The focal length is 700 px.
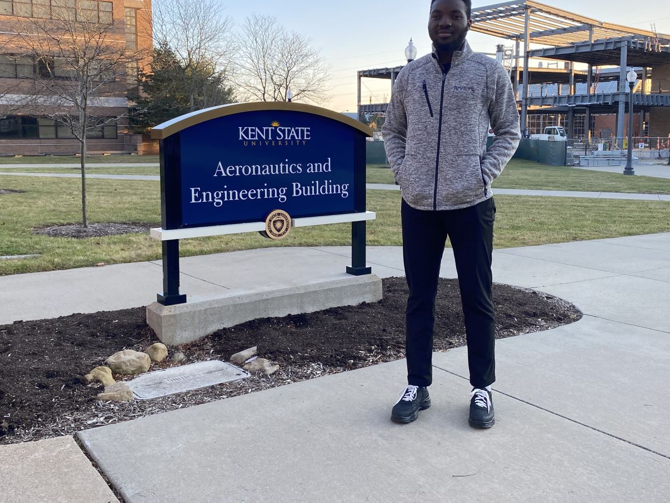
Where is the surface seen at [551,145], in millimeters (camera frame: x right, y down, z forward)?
(10661, -5217, 33872)

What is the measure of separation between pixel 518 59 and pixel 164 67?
34.6 meters

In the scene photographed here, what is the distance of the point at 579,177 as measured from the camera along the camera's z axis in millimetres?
24935

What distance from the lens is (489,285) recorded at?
3347 millimetres

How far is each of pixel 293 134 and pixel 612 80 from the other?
6172 cm

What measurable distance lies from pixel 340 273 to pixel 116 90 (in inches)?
1659

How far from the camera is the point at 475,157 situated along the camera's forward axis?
3126mm

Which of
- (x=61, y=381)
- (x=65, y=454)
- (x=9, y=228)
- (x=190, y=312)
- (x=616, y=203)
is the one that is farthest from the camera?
(x=616, y=203)

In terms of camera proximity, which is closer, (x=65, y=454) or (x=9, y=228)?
(x=65, y=454)

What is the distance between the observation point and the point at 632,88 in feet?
115

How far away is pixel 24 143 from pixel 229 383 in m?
45.9

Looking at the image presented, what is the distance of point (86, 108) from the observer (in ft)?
33.9

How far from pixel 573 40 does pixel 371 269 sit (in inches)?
2460

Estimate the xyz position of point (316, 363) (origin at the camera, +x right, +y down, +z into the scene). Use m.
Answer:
(-0.10, 0.66, 4.19)

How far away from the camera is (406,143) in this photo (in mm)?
3354

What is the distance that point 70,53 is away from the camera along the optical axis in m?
11.3

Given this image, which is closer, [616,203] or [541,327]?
[541,327]

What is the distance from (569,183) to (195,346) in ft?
62.9

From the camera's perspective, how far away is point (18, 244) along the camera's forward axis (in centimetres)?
840

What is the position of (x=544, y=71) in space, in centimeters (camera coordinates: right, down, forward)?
(2155, -1847, 7048)

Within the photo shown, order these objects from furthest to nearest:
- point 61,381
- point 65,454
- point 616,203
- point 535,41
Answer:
point 535,41
point 616,203
point 61,381
point 65,454

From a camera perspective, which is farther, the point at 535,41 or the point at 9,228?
the point at 535,41

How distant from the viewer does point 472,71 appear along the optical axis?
3176 millimetres
